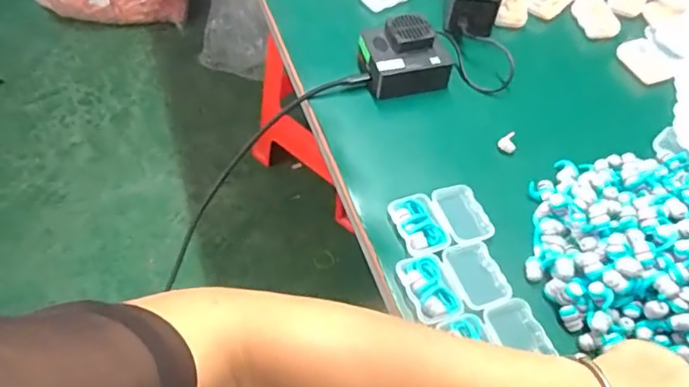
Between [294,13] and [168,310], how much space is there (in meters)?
0.500

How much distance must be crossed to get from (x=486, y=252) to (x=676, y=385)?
167mm

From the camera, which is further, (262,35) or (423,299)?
(262,35)

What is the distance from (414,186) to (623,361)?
229 mm

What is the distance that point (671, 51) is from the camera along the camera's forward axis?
0.631m

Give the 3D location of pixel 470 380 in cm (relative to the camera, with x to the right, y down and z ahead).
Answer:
(6.7, 10.0, 30.6)

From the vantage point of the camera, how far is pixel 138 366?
24.6 centimetres

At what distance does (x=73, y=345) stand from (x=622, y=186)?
430 millimetres

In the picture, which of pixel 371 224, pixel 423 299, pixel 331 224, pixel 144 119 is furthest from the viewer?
pixel 144 119

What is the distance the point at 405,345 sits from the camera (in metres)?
0.314

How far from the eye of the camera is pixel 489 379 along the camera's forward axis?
0.307 meters

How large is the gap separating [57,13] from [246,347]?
182.4 centimetres

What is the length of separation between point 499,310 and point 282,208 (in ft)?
3.278

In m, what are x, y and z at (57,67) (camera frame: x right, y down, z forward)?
(-0.865, -0.379, 1.670)

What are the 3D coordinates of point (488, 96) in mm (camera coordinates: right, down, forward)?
(144, -97, 579)

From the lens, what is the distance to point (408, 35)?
1.853ft

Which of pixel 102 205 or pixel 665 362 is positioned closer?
pixel 665 362

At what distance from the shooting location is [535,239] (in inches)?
18.72

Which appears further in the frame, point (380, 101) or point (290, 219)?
point (290, 219)

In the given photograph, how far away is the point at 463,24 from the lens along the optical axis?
0.623m

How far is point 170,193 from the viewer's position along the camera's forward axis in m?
1.376

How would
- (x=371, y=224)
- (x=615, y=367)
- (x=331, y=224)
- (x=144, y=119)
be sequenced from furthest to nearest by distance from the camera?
(x=144, y=119), (x=331, y=224), (x=371, y=224), (x=615, y=367)

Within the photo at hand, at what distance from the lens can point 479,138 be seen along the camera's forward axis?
1.795 ft
